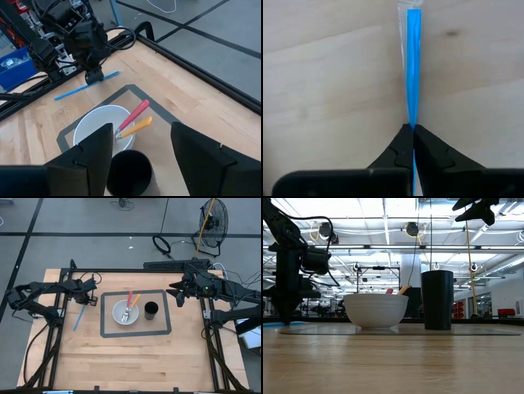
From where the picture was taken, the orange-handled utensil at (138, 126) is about thirty-five centimetres away.
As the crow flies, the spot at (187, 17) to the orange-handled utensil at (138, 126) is two hundred forty-five centimetres.
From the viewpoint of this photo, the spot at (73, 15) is forty-four centimetres away.
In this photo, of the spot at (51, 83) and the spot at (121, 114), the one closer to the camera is the spot at (121, 114).
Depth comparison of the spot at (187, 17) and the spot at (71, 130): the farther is the spot at (187, 17).
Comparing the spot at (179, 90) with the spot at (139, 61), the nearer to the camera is the spot at (179, 90).
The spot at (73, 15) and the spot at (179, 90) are thirty-five centimetres apart.
